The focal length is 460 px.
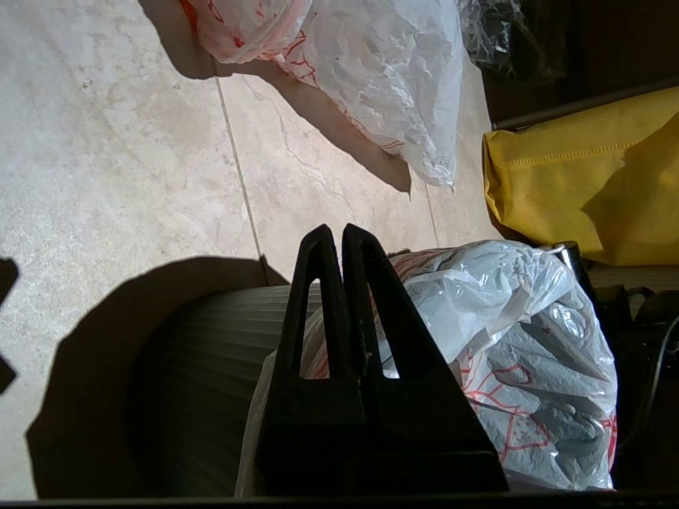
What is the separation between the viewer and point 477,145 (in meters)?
0.71

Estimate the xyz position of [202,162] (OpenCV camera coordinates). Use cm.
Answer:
(-12.4, -8.2, 40.2)

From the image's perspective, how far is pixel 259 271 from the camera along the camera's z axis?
449mm

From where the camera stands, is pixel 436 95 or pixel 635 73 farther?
pixel 635 73

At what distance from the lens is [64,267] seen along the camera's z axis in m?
0.32

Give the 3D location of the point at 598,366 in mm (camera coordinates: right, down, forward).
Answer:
(147, 64, 273)

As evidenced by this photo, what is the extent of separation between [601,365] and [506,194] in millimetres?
469

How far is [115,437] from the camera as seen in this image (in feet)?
1.15

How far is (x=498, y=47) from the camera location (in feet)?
2.27

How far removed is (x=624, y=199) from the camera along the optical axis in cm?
63.3

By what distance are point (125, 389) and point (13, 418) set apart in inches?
3.16

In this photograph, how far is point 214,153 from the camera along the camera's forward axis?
1.345ft

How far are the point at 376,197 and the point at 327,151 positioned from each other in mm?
92

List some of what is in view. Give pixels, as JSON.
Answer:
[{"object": "bin", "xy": [197, 396]}]

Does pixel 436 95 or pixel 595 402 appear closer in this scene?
pixel 595 402

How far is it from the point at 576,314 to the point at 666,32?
660 millimetres

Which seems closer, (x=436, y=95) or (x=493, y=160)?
(x=436, y=95)

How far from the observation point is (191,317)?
1.153ft
